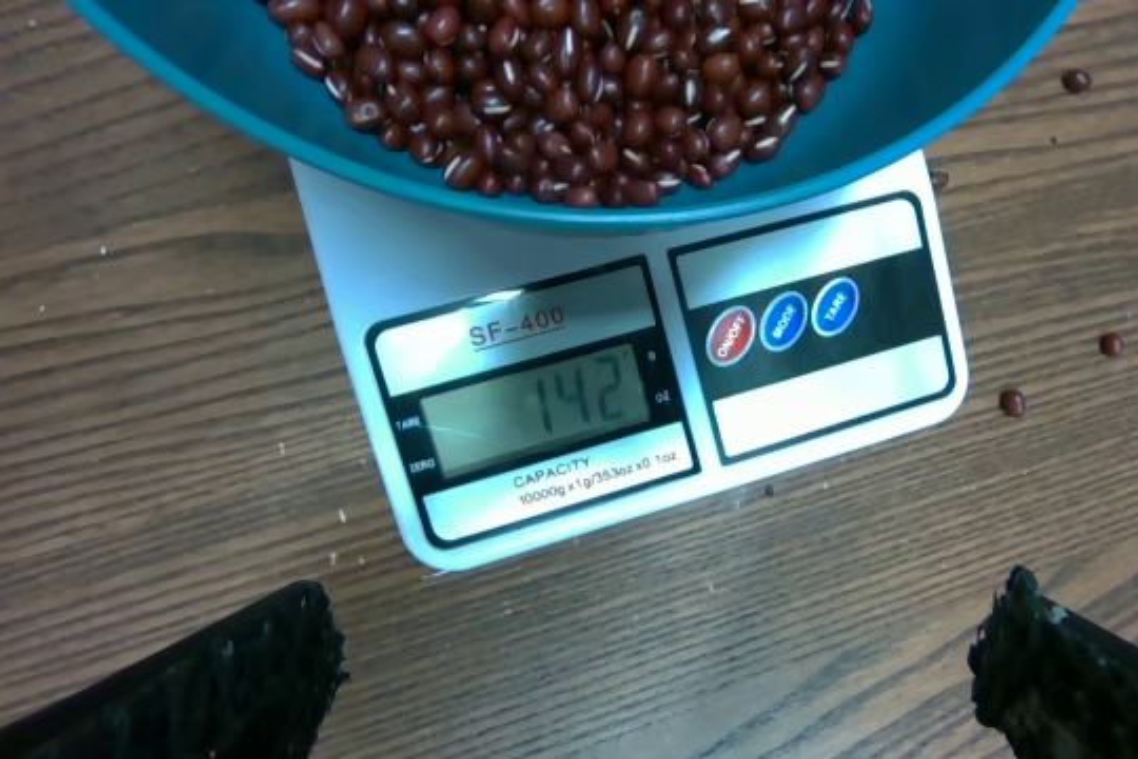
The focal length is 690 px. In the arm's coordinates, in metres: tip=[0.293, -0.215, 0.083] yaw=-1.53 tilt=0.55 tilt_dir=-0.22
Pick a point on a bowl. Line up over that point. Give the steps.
Bowl: at (940, 51)
Spot straight below the gripper: (619, 530)
Offset right in the image ~ 0.049 m
Offset up in the image ~ 0.094 m
Image right, in the arm's axes = (cos(yaw), sin(yaw)) = (cos(-1.53), sin(-1.53)) = (0.041, -0.999)
Image up, in the arm's axes = (-sin(yaw), cos(yaw)) = (0.999, 0.041)
Move = offset right * image right + offset up * image up = 0.049 * (0.041, -0.999) + 0.094 * (0.999, 0.041) = (0.096, -0.045) m
Goal = tip + move = (0.293, -0.215) + (0.096, -0.045) = (0.389, -0.260) m
Length of the move = sqrt(0.096**2 + (-0.045)**2) = 0.106 m
Lined up before the move (within 0.02 m)? 0.106 >= 0.02, so no
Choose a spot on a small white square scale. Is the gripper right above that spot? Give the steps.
Small white square scale: at (599, 378)
Spot straight below the gripper: (619, 530)
Offset right in the image ~ -0.007 m
Offset up in the image ~ 0.039 m
Image right, in the arm's axes = (cos(yaw), sin(yaw)) = (cos(-1.53), sin(-1.53)) = (0.041, -0.999)
Image up, in the arm's axes = (-sin(yaw), cos(yaw)) = (0.999, 0.041)
Move = offset right * image right + offset up * image up = -0.007 * (0.041, -0.999) + 0.039 * (0.999, 0.041) = (0.039, 0.009) m
Goal = tip + move = (0.293, -0.215) + (0.039, 0.009) = (0.332, -0.206) m
Length of the move = sqrt(0.039**2 + 0.009**2) = 0.040 m
Lined up (within 0.02 m)? 0.040 >= 0.02, so no
